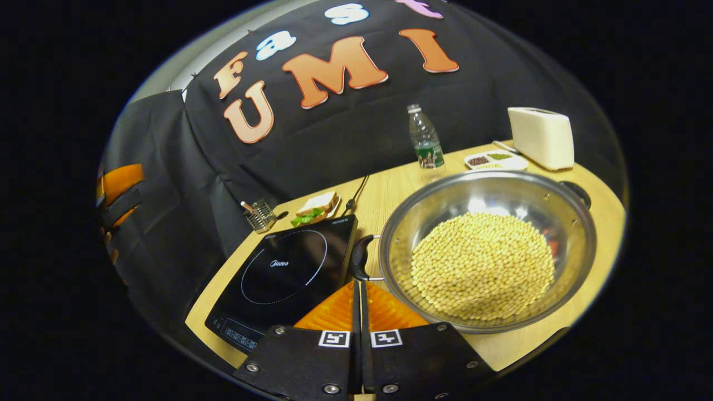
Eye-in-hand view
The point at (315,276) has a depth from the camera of 218 mm.
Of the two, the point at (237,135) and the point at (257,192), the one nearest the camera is the point at (237,135).
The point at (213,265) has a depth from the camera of 640 mm.
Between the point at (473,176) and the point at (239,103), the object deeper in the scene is the point at (239,103).
